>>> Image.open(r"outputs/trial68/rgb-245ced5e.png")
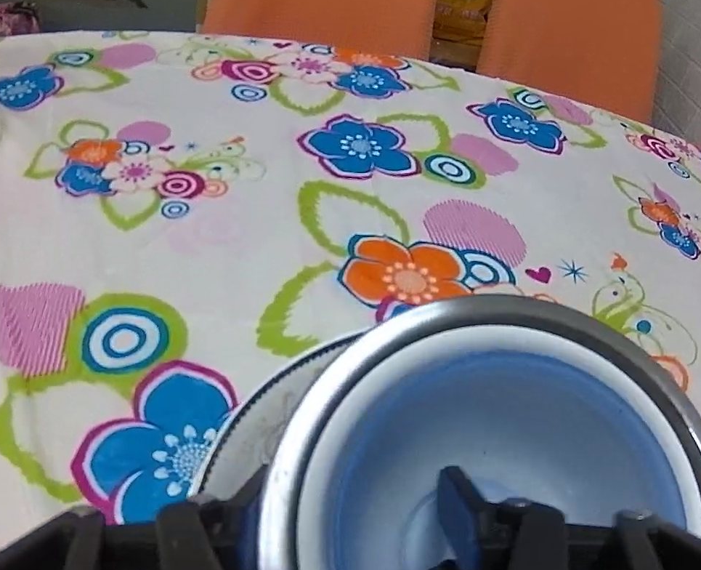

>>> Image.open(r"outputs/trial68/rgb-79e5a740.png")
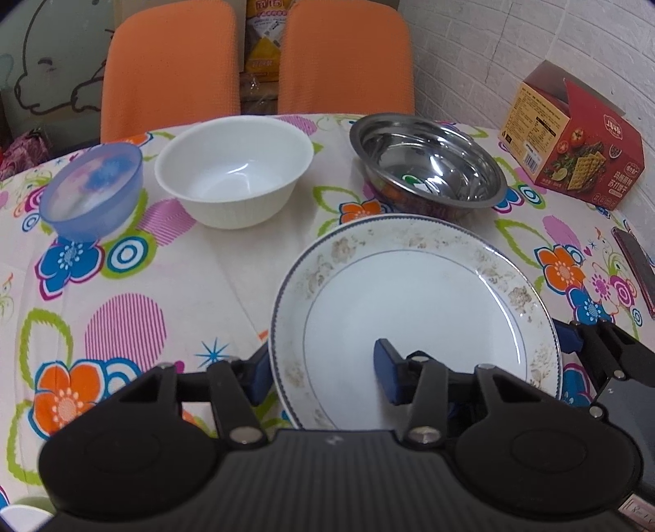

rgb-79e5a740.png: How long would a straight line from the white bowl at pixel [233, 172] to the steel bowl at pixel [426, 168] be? ~175 millimetres
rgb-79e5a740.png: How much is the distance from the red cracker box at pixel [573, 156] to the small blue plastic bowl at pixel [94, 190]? ~553 millimetres
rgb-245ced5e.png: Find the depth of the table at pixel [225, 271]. ~255 millimetres
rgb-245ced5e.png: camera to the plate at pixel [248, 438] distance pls ~148 millimetres
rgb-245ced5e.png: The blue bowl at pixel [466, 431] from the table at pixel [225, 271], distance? ~151 millimetres
